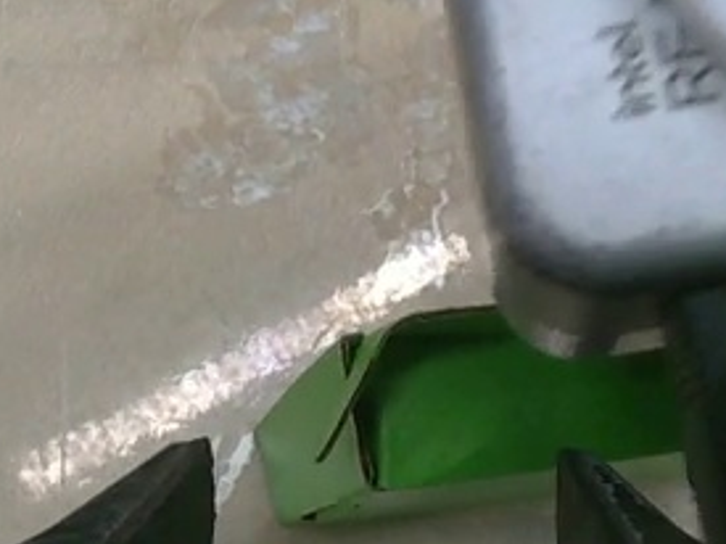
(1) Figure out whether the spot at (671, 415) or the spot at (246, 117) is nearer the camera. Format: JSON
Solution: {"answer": "spot at (671, 415)"}
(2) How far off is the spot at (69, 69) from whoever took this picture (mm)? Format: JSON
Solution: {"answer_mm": 255}
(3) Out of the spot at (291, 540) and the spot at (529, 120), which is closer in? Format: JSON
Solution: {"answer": "spot at (529, 120)"}
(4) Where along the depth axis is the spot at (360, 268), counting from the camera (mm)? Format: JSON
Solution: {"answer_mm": 254}
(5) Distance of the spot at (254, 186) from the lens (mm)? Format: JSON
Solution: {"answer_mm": 255}
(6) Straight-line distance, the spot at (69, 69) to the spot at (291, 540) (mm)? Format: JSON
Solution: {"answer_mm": 124}
